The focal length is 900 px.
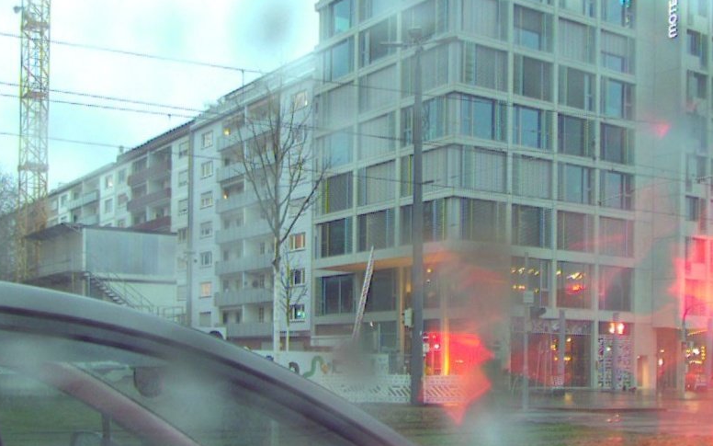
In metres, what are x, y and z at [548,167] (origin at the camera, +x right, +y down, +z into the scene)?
(12.22, -3.25, 63.28)

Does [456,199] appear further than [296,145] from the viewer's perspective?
Yes

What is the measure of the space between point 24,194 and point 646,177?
44.5 metres

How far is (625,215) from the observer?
68366mm

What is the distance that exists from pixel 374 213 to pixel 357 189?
236 cm

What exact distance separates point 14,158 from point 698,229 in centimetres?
4926

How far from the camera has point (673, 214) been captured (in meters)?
68.1

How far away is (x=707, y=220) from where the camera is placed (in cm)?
7066

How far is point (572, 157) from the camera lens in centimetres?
6536

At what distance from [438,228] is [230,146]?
4609cm

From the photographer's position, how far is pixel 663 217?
68.5m

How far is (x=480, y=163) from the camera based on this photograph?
59.4m

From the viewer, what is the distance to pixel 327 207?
66.7 m

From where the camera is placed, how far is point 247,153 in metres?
12.2

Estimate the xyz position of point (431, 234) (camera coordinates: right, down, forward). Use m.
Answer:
(4.40, 0.77, 58.08)

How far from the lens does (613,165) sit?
224ft

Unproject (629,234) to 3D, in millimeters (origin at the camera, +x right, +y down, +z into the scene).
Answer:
(18788, 1003, 68134)

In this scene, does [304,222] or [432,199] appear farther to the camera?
[304,222]

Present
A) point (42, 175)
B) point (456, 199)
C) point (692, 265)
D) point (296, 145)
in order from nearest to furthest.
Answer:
point (296, 145) < point (456, 199) < point (42, 175) < point (692, 265)

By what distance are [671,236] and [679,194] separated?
2.96 m

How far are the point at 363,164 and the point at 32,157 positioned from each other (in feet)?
78.1

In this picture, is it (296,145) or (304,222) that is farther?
(304,222)

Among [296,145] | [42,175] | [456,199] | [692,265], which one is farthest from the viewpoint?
[692,265]
